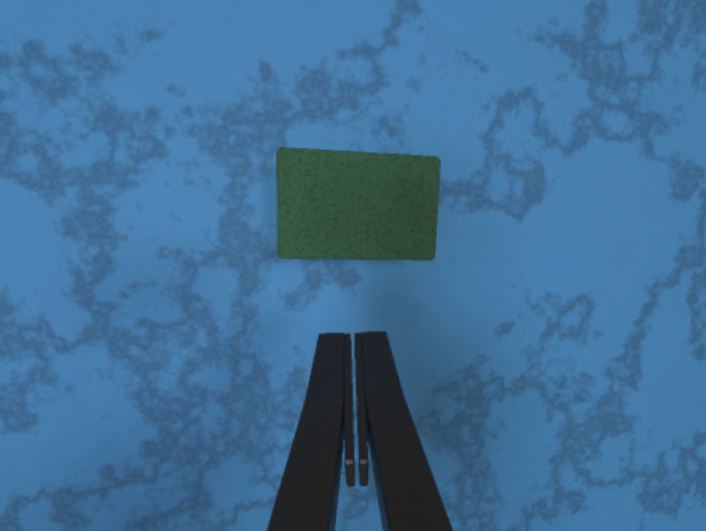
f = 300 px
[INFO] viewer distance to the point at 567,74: 0.189 m
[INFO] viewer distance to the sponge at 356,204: 0.155 m
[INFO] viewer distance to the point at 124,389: 0.176 m
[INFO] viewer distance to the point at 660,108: 0.200 m
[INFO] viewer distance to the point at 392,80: 0.175 m
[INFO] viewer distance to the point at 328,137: 0.174 m
